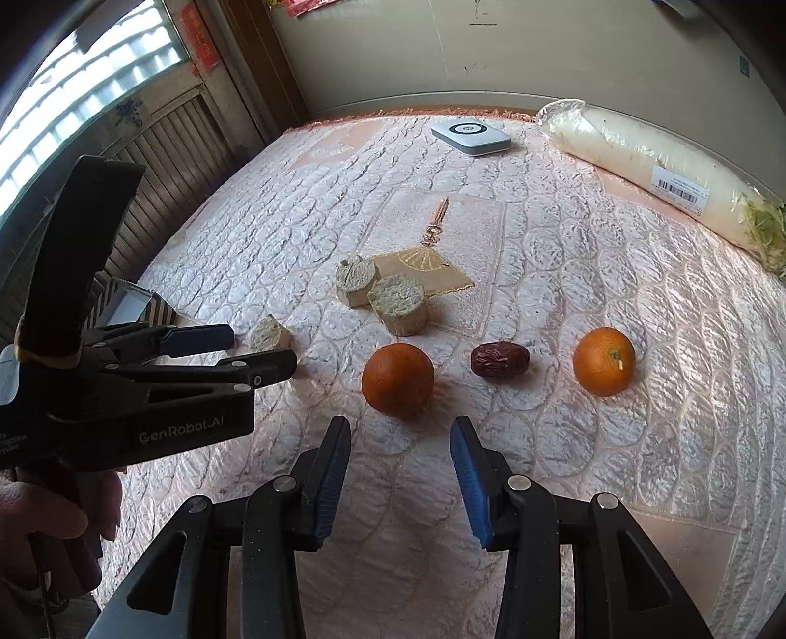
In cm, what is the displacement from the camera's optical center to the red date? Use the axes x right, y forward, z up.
[4.9, 13.5, -0.5]
